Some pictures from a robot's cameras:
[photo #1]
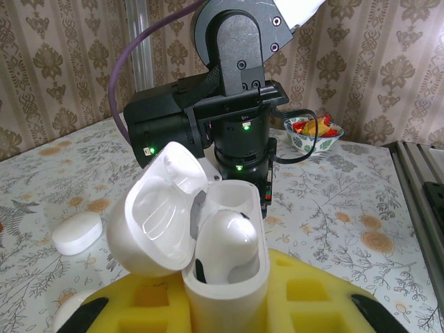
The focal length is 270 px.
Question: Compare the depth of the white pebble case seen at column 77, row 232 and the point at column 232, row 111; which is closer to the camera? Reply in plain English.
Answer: Out of the white pebble case seen at column 77, row 232 and the point at column 232, row 111, closest to the camera is the point at column 232, row 111.

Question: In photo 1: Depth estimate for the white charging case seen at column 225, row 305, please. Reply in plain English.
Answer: Seen from the camera, the white charging case seen at column 225, row 305 lies at a depth of 56 mm.

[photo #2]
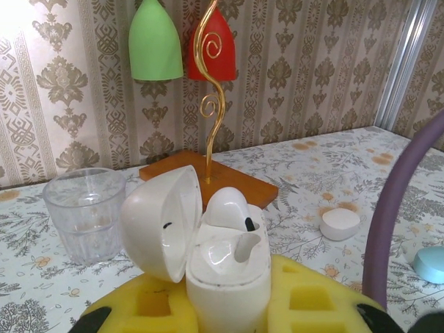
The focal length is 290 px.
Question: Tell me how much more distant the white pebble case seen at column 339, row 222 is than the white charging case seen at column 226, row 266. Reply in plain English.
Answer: How much farther the white pebble case seen at column 339, row 222 is than the white charging case seen at column 226, row 266 from the camera: 323 mm.

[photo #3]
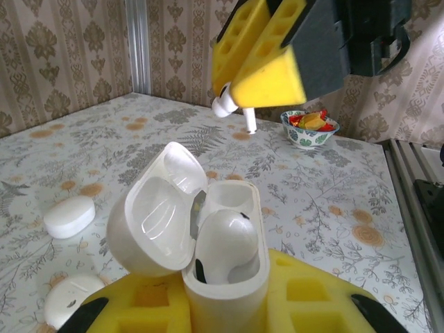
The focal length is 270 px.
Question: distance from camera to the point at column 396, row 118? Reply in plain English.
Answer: The camera sees the point at column 396, row 118 at a depth of 642 mm.

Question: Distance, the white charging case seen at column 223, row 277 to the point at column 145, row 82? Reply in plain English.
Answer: The real-world distance between the white charging case seen at column 223, row 277 and the point at column 145, row 82 is approximately 870 mm.

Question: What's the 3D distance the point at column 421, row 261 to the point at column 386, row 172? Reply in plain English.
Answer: As the crow flies, the point at column 421, row 261 to the point at column 386, row 172 is 228 mm.

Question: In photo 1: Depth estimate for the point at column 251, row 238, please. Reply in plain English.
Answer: In camera coordinates, the point at column 251, row 238 has a depth of 65 mm.

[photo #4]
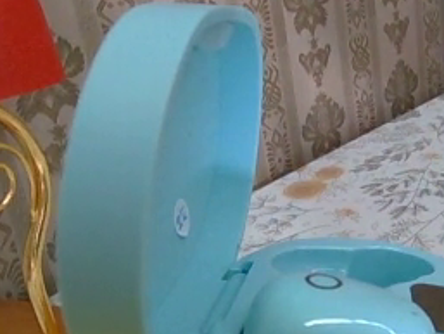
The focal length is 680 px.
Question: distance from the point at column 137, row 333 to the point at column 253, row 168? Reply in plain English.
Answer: From the point at column 137, row 333 to the point at column 253, row 168 it is 48 mm.

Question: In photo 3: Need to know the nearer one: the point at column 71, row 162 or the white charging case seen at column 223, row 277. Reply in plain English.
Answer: From the camera's viewpoint, the closer of the point at column 71, row 162 and the white charging case seen at column 223, row 277 is the white charging case seen at column 223, row 277.

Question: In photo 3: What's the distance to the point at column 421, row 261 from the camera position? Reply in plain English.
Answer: Seen from the camera, the point at column 421, row 261 lies at a depth of 327 mm.

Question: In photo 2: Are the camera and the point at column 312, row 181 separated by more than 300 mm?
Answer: yes

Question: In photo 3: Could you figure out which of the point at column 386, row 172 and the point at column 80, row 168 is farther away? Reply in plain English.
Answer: Depth comparison of the point at column 386, row 172 and the point at column 80, row 168: the farther is the point at column 386, row 172.

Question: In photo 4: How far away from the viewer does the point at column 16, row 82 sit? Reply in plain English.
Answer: The z-distance from the camera to the point at column 16, row 82 is 419 mm.

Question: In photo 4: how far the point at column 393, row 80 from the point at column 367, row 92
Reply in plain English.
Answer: From the point at column 393, row 80 to the point at column 367, row 92 it is 48 mm.

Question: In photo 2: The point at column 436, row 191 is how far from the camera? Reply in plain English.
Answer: Relative to the camera, the point at column 436, row 191 sits at a depth of 529 mm.

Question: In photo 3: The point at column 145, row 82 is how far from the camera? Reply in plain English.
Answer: The point at column 145, row 82 has a depth from the camera of 845 mm.

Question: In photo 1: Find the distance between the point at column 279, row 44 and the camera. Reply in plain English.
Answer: The point at column 279, row 44 sits 205 mm from the camera.

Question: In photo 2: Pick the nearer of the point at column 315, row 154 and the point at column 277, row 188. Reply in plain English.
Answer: Of the point at column 315, row 154 and the point at column 277, row 188, nearest the camera position is the point at column 277, row 188.

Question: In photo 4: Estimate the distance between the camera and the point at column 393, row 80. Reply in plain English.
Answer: Looking through the camera, the point at column 393, row 80 is about 783 mm away.

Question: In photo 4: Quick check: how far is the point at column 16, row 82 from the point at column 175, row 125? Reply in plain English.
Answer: In the real scene, the point at column 16, row 82 and the point at column 175, row 125 are separated by 355 mm, point to point.

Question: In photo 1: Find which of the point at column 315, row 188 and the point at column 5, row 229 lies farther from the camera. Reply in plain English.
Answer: From the camera's viewpoint, the farther of the point at column 315, row 188 and the point at column 5, row 229 is the point at column 315, row 188.

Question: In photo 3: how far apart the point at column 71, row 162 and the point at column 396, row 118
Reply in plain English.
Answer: The Euclidean distance from the point at column 71, row 162 to the point at column 396, row 118 measures 707 mm.

